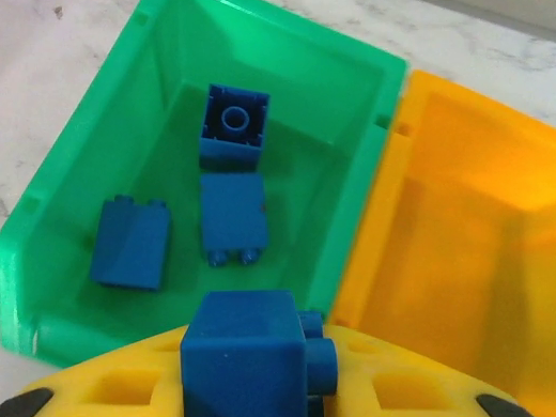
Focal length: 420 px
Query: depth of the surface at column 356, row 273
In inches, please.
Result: about 6.3 in
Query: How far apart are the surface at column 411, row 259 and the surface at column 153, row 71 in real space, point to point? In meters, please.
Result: about 0.174 m
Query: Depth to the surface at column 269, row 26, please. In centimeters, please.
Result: about 18.9 cm
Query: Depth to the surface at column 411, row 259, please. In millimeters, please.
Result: about 248 mm
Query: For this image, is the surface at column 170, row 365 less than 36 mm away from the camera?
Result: no
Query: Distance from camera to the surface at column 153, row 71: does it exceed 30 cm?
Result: no
